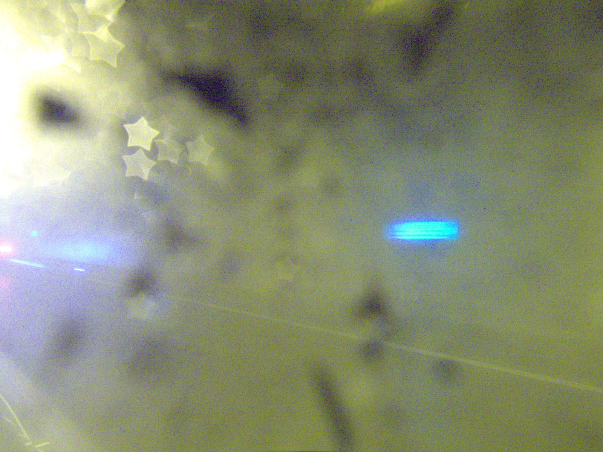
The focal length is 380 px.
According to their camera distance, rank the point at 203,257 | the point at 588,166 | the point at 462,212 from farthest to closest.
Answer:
the point at 203,257
the point at 462,212
the point at 588,166

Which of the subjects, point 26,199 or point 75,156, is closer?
point 75,156

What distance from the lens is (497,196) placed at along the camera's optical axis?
553 cm

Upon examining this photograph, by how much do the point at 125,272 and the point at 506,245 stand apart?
1254 centimetres

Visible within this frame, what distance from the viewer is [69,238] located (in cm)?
1890

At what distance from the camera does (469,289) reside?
5.65m

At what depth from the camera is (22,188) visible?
921 inches

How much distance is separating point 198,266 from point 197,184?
2.30 m

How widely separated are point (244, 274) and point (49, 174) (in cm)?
1503

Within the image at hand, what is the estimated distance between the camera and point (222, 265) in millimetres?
10016

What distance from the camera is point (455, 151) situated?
593 cm

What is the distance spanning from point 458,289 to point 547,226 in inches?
58.8

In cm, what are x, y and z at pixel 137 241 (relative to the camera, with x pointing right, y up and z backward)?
(-586, -55, -1356)

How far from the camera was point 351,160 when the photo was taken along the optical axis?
7294mm

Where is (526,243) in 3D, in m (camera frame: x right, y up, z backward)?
(3.20, -0.24, -5.27)

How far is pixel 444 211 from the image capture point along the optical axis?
6082 millimetres

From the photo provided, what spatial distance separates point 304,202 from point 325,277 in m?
1.69

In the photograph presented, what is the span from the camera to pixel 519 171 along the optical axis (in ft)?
17.5

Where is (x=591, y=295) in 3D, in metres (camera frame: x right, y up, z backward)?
(3.68, -0.86, -4.70)

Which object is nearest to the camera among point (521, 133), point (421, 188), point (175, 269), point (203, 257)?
point (521, 133)

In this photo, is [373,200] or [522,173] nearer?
[522,173]

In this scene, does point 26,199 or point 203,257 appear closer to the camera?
point 203,257

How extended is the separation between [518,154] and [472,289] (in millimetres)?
2035
